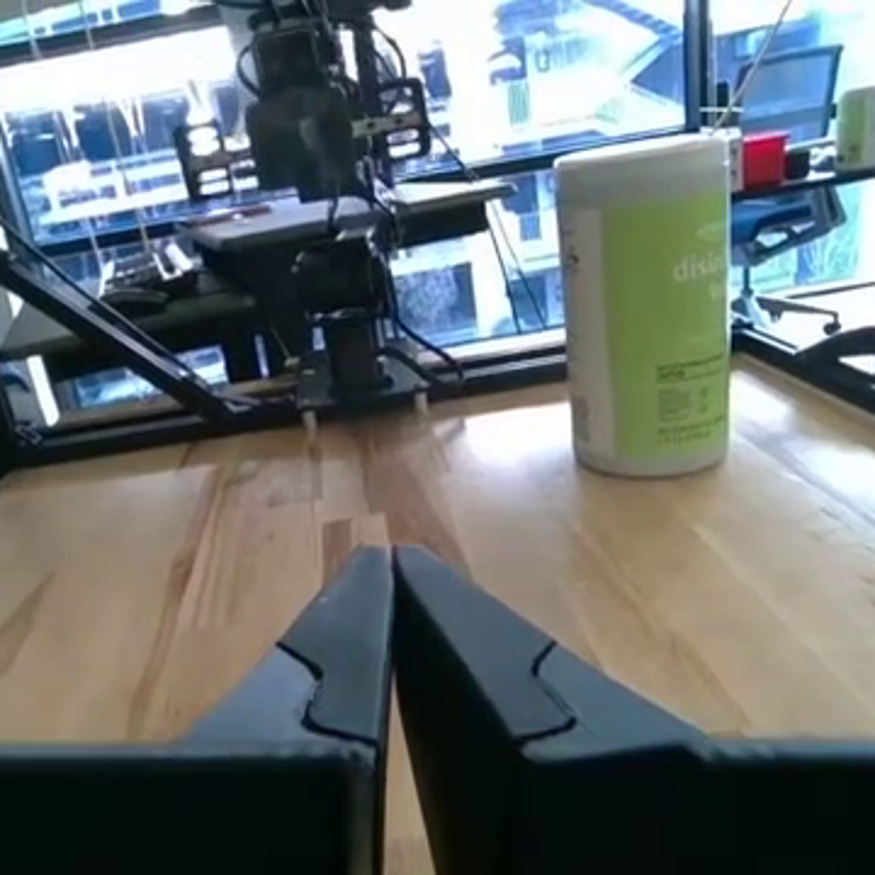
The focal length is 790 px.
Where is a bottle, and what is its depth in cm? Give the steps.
Location: (640, 190)
Endpoints: (641, 144), (641, 475)
Size in pixels = 475 - 144 = 331 px
Actual size: about 21.0 cm
Distance from the camera = focal length * actual size / size in pixels = 790 * 21.0 / 331 = 50.1 cm
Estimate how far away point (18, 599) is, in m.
0.519
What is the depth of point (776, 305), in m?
3.417
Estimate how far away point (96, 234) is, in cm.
344.2
